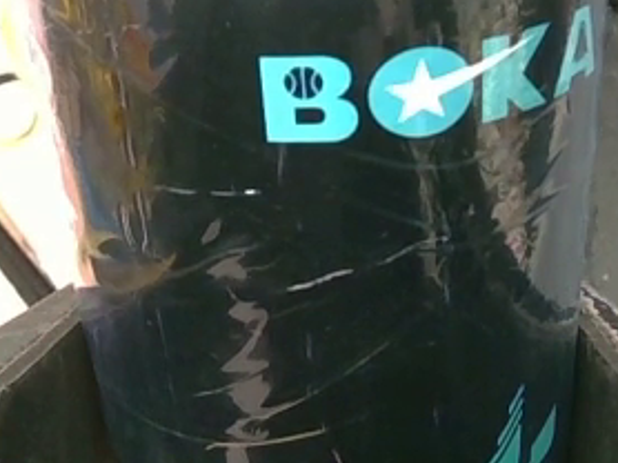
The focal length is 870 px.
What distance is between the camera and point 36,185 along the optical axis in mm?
390

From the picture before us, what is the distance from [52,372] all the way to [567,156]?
63 millimetres

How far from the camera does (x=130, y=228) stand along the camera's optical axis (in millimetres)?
89

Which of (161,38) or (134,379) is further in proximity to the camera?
(134,379)

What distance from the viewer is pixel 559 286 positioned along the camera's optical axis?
9.8 centimetres

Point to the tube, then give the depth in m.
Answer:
(332, 156), 0.077 m

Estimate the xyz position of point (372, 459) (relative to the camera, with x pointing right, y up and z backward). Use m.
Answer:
(0.007, -0.024, -0.093)

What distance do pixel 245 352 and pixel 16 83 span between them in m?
0.33

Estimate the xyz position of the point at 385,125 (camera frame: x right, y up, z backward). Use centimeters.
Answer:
(0.7, 0.9, -7.6)

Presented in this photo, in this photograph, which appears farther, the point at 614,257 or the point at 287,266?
the point at 614,257

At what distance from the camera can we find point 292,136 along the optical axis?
0.252 ft

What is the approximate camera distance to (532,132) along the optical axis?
0.08m

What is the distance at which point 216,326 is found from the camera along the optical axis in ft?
0.29

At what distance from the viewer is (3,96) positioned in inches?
15.25

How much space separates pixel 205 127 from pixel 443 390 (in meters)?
0.04

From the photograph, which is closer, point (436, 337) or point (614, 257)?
point (436, 337)

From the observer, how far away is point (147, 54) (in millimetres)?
78

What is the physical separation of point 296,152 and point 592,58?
0.113ft
